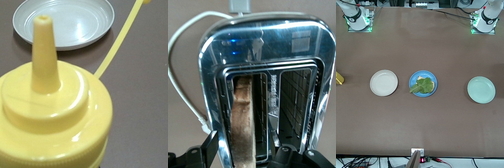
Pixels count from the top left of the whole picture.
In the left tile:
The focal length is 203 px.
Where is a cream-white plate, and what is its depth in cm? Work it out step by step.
Pixel: (63, 17)
Endpoints: (12, 19), (114, 19)
Apparent size = 114 − 12 = 102 px
True size ≈ 19.6 cm
Distance from the camera = focal length × true size ÷ apparent size = 203 × 19.6 ÷ 102 = 39.0 cm
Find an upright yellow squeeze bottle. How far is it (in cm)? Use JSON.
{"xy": [47, 119], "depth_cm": 7.3}
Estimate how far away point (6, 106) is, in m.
0.08
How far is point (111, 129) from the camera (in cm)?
26.8
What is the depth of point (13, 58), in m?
0.36
